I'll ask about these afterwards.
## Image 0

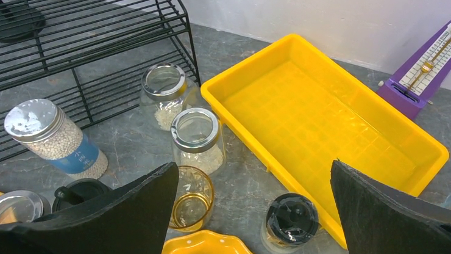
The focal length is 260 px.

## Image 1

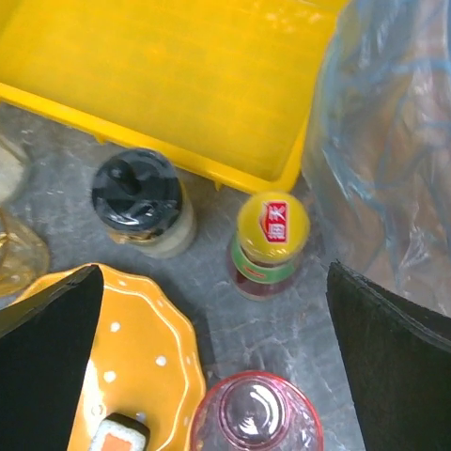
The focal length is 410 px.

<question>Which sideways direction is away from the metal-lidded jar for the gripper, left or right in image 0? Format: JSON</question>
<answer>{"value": "right"}</answer>
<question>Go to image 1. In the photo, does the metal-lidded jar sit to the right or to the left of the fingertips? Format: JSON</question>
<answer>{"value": "left"}</answer>
